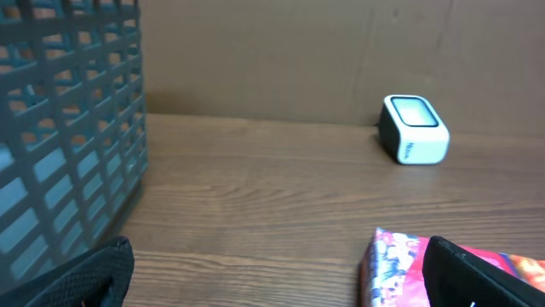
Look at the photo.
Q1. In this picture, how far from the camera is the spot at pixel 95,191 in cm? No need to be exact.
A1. 24 cm

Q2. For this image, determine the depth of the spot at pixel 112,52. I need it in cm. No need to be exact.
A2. 25 cm

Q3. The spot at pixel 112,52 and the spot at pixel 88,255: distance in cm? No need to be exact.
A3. 23 cm

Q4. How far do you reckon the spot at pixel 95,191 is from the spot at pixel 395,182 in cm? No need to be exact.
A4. 40 cm

